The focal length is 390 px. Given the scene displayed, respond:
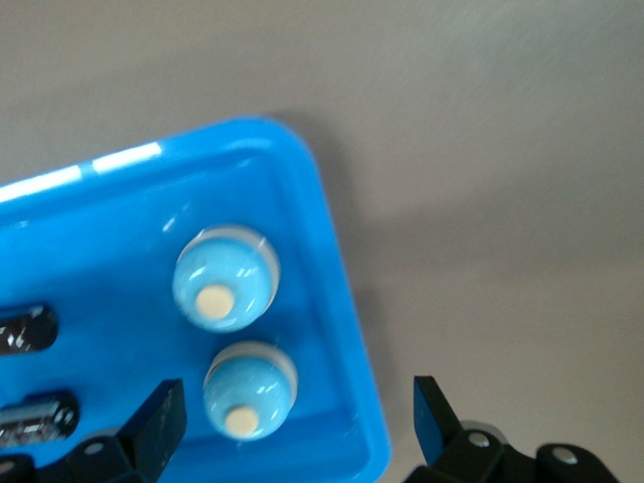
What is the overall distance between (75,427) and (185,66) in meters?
0.267

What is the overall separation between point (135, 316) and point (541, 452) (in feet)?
0.830

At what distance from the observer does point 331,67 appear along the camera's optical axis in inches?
8.60

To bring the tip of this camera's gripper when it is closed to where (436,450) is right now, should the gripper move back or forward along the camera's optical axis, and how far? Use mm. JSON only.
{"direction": "back", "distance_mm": 46}

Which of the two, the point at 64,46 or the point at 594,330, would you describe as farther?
the point at 594,330

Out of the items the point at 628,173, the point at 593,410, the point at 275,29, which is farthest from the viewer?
the point at 593,410

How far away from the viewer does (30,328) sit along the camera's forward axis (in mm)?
249

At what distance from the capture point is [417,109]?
22.4 centimetres

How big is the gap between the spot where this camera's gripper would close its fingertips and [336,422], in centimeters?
14.8

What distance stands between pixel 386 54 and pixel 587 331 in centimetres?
22.8

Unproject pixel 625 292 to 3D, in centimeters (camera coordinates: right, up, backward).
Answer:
(20.1, -3.3, -25.8)

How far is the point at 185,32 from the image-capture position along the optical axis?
21.4cm

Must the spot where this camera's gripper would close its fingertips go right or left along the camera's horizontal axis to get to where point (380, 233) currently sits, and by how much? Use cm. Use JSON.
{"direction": "right", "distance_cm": 4.7}

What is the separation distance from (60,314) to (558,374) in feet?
1.169

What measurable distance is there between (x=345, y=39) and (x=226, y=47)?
66mm

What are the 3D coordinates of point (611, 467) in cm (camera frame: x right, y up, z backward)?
(22.6, -17.7, -30.4)

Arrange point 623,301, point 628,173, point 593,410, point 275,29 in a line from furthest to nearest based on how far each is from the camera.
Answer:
point 593,410 > point 623,301 > point 628,173 > point 275,29

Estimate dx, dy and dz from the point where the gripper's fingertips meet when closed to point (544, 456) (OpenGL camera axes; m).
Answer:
(0.066, 0.007, 0.068)

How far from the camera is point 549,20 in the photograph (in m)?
0.209

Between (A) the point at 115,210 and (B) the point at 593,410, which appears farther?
(B) the point at 593,410

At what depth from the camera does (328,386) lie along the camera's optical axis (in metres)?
0.284

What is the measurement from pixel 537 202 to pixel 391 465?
22.8 cm

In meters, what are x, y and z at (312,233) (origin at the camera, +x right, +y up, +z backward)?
(-0.007, 0.005, -0.216)

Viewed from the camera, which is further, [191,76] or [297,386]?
[297,386]

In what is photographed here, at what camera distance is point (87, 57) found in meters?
0.219

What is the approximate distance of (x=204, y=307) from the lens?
218mm

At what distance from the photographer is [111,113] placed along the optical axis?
0.229 meters
